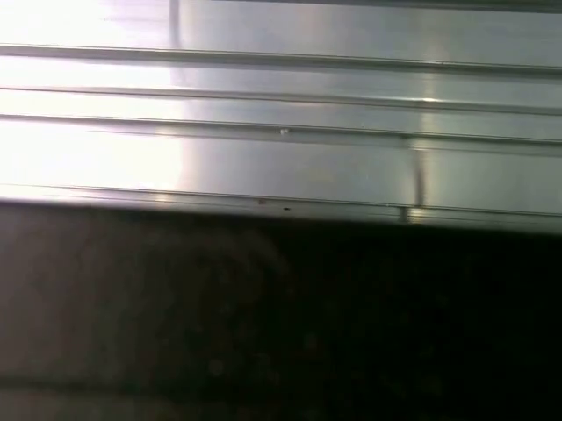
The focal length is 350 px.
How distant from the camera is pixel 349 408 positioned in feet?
0.514

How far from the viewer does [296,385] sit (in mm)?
160

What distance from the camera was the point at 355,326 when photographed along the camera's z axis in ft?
0.533

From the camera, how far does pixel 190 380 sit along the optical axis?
0.164m

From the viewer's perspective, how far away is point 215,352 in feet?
0.540

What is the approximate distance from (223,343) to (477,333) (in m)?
0.118

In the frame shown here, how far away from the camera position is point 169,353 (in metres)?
0.166

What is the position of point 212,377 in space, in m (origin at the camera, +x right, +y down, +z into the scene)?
(-0.032, 0.076, 0.163)

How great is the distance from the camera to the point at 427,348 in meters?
0.160

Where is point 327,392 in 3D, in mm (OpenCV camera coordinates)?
(21, 81, 159)

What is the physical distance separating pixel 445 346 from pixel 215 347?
10.7 centimetres

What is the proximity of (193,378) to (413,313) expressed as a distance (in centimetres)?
10.8

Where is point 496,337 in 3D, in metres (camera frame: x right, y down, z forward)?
(0.100, 0.056, 0.159)

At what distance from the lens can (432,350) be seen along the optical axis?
160mm

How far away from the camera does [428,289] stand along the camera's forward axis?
163mm
